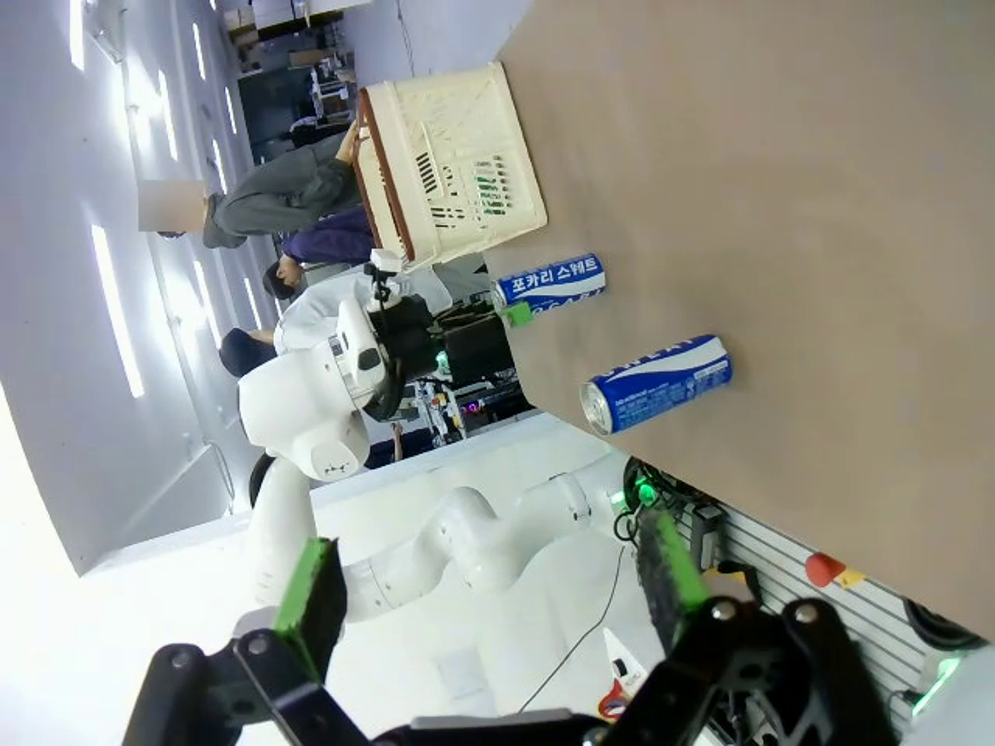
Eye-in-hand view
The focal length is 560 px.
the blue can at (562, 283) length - 13.5 centimetres.
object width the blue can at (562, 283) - 4.8 centimetres.
